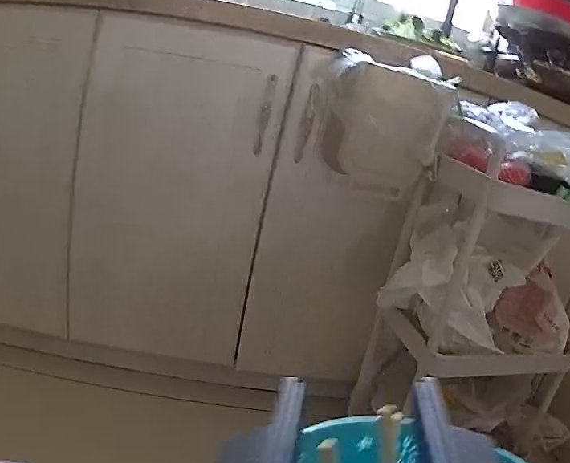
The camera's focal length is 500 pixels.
the cream cabinets at (165, 180) / the white trolley at (486, 261) distance ... 58 centimeters
the white trolley at (486, 261) distance from lens ... 73 centimeters
the cream cabinets at (165, 180) or point (358, 358) in front ... the cream cabinets at (165, 180)
point (130, 157) camera distance ... 88 centimeters
distance between point (358, 358) and point (54, 10) ... 93 centimeters
camera depth of point (54, 56) ... 80 centimeters
point (60, 57) z distance from camera ... 80 centimeters
point (392, 231) depth from viewpoint ... 94 centimeters
